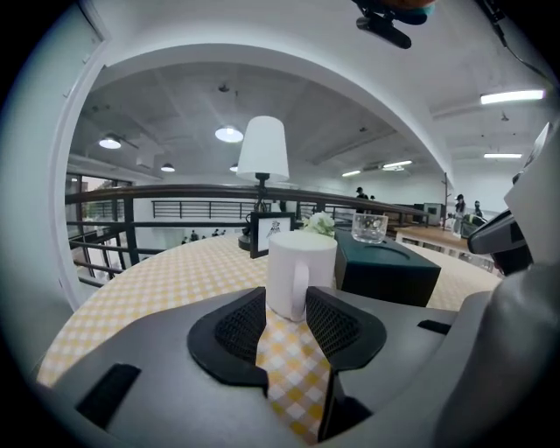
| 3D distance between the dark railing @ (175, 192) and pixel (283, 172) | 0.673 m. |
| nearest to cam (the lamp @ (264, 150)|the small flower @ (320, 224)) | The lamp. |
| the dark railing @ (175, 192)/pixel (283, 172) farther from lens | The dark railing @ (175, 192). |
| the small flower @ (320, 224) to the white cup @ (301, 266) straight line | 0.383 m. |
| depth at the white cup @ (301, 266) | 0.111 m. |
